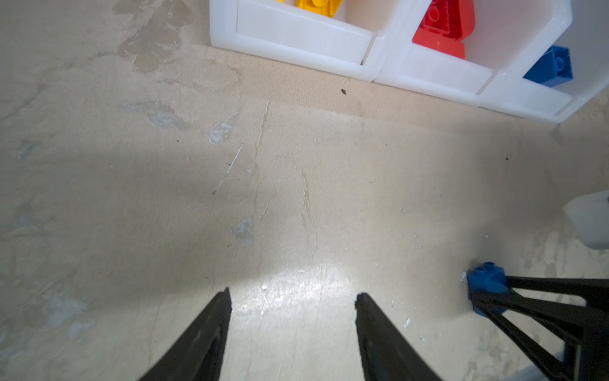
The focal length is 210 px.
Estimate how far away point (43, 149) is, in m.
0.125
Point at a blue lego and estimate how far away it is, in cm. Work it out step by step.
Position in the image: (487, 277)
Opposite edges: (468, 281), (505, 276)
Size in the image = √((505 − 468)² + (281 − 276)²) = 37 px
True size ≈ 3.6 cm
Depth = focal length × true size / size in the image = 210 × 3.6 / 37 = 20.4 cm
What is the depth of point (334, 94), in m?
0.183
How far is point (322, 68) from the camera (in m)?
0.150
